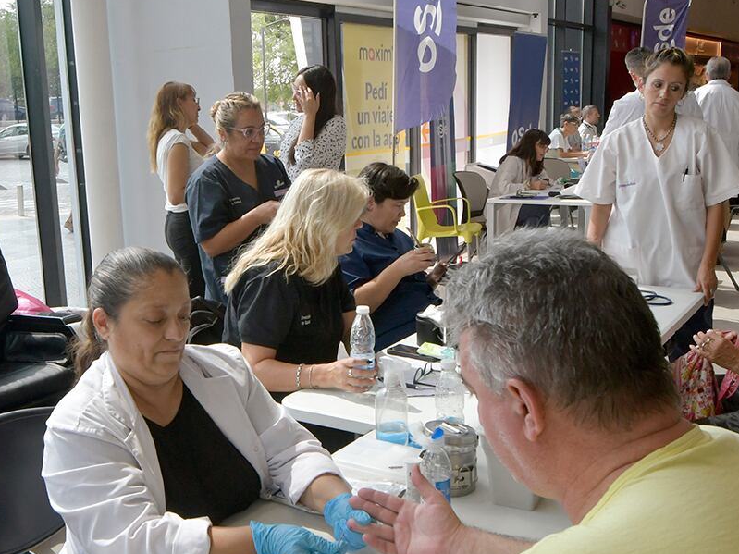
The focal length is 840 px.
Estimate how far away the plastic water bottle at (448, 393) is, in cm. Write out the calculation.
Edges: (447, 355), (445, 420)
True span ≈ 16.8 cm
Apparent span = √((447 − 445)² + (420 − 355)²) = 65 px
Distance = focal length × true span / apparent span = 840 × 16.8 / 65 = 217.1 cm
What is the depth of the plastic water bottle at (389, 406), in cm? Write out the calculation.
Edges: (390, 360), (392, 443)
True span ≈ 21.1 cm
Apparent span = √((392 − 390)² + (443 − 360)²) = 83 px
Distance = focal length × true span / apparent span = 840 × 21.1 / 83 = 213.5 cm
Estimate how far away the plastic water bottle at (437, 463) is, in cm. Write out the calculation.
Edges: (432, 430), (448, 500)
True span ≈ 14.9 cm
Apparent span = √((448 − 432)² + (500 − 430)²) = 72 px
Distance = focal length × true span / apparent span = 840 × 14.9 / 72 = 173.8 cm
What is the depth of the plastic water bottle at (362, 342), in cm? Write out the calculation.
Edges: (360, 305), (362, 370)
True span ≈ 20.8 cm
Apparent span = √((362 − 360)² + (370 − 305)²) = 65 px
Distance = focal length × true span / apparent span = 840 × 20.8 / 65 = 268.8 cm
